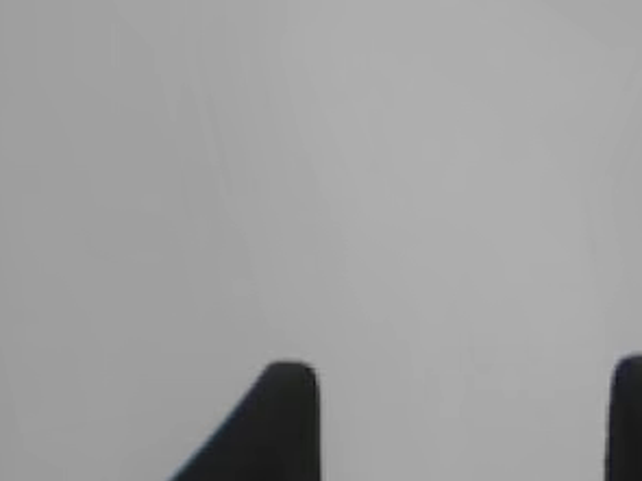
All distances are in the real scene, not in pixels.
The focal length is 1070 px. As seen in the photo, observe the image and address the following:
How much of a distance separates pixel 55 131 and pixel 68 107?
15mm

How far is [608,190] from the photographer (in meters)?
0.436

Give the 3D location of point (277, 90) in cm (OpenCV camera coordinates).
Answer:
(-2.0, -6.9, 49.6)

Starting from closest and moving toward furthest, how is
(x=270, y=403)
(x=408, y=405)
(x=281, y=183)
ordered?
1. (x=270, y=403)
2. (x=408, y=405)
3. (x=281, y=183)

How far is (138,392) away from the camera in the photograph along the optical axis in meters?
0.414

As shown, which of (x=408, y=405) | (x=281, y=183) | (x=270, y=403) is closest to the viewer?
(x=270, y=403)

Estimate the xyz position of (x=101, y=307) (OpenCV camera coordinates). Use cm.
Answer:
(-8.5, 2.5, 43.9)

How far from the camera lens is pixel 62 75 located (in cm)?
52.0

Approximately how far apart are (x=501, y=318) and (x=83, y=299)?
0.541 ft

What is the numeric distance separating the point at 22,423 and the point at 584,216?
22.7 cm

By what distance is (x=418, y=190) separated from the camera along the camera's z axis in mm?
450

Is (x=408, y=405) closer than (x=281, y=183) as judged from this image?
Yes

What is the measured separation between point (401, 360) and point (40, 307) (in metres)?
0.146

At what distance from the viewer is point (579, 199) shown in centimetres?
43.6

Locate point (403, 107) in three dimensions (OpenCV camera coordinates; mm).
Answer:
(37, -60, 479)

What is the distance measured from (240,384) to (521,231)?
4.92 inches

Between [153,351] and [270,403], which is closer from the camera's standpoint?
[270,403]

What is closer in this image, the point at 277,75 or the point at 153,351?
the point at 153,351

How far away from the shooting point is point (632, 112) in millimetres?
459

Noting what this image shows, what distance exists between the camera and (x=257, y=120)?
48.7 cm

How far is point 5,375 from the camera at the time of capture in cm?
42.7

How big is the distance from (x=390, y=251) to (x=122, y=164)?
0.425 ft

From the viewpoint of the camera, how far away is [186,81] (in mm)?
507
